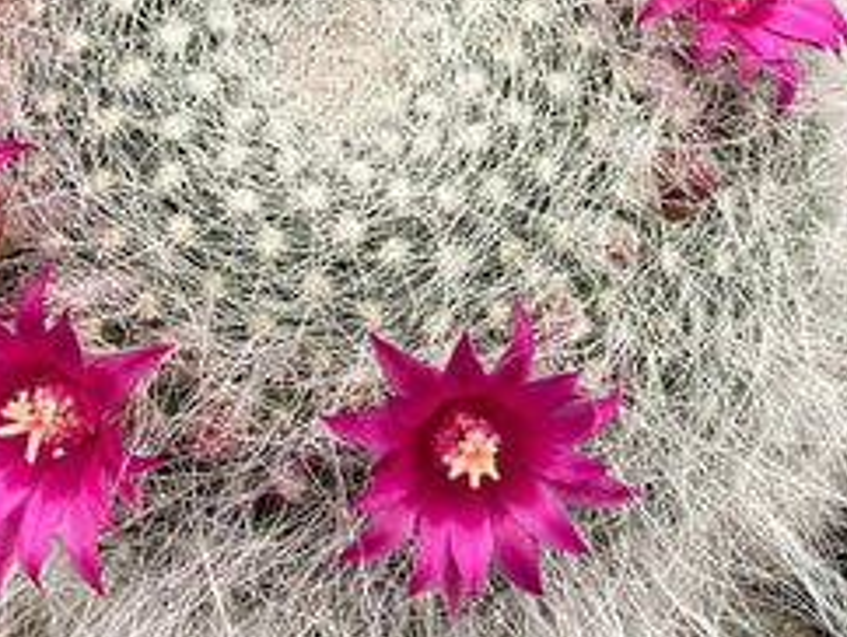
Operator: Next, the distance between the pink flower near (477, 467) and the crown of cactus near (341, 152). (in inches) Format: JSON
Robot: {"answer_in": 1.1}
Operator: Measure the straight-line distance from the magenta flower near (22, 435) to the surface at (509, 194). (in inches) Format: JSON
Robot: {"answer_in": 1.6}
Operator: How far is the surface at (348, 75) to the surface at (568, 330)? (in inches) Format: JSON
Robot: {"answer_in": 1.0}
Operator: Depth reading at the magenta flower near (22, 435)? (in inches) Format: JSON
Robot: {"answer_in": 7.6}
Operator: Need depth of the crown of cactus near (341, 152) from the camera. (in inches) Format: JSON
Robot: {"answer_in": 8.0}
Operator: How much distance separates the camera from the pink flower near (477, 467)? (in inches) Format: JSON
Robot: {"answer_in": 7.5}
